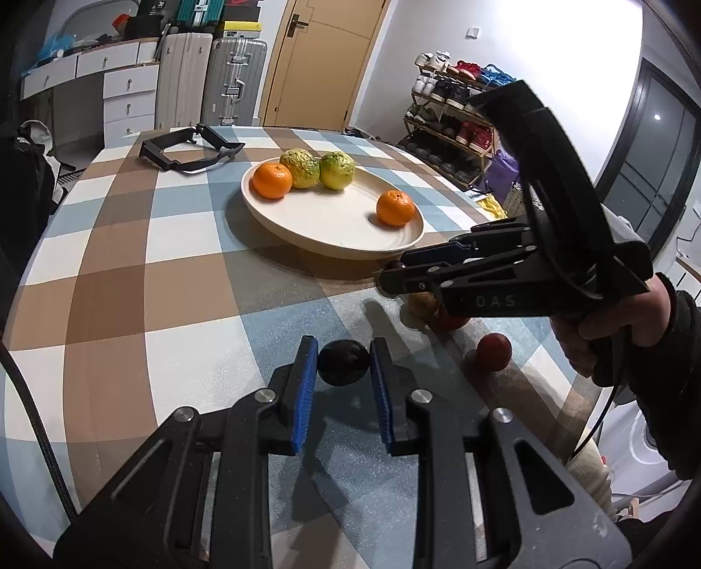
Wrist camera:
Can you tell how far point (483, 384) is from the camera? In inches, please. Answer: 6.8 inches
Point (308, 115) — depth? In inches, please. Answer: 85.4 inches
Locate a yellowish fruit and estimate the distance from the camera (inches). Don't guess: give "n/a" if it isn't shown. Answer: (421, 305), 7.7 inches
